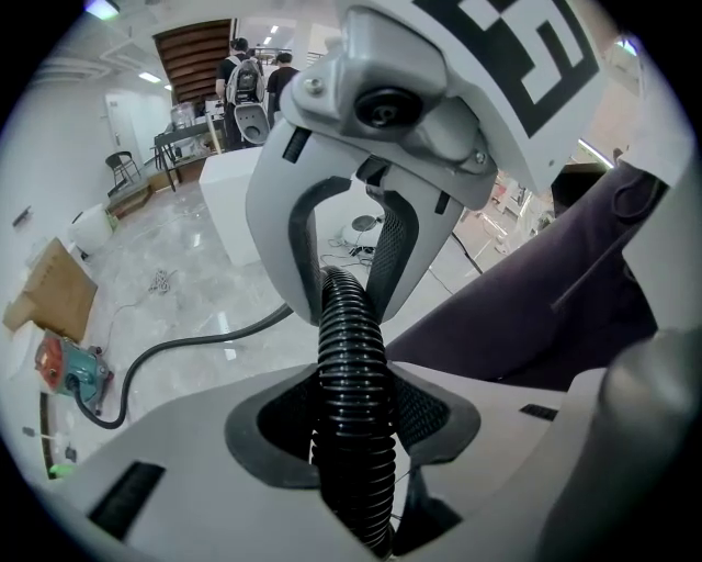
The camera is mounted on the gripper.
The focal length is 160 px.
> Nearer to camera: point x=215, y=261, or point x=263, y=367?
Point x=263, y=367
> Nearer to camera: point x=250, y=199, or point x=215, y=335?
Point x=250, y=199
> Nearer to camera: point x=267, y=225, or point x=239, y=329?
Point x=267, y=225
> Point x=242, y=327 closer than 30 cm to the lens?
No
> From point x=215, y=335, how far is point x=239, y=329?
14.2 cm
